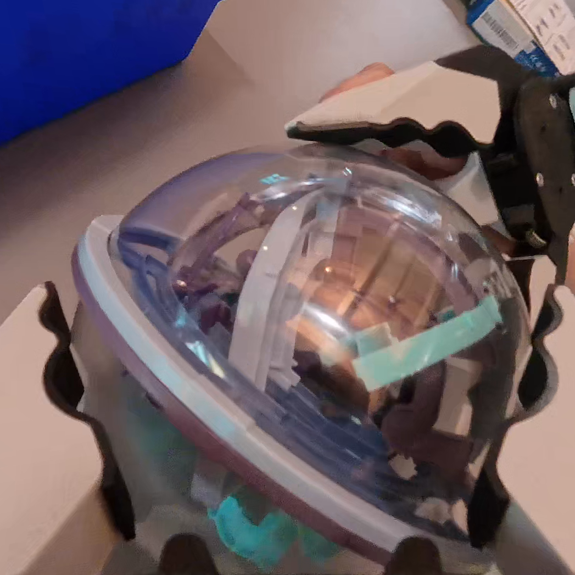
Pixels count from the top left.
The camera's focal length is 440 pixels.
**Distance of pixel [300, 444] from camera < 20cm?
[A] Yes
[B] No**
[A]

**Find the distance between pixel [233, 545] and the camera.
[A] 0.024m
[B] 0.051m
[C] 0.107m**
[C]

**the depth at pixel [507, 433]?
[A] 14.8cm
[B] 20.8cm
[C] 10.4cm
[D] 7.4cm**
[D]

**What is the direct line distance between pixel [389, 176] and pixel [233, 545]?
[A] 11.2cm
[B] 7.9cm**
[A]

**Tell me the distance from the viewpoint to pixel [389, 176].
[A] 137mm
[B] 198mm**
[A]

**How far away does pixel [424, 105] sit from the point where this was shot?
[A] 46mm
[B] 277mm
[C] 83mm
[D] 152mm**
[D]

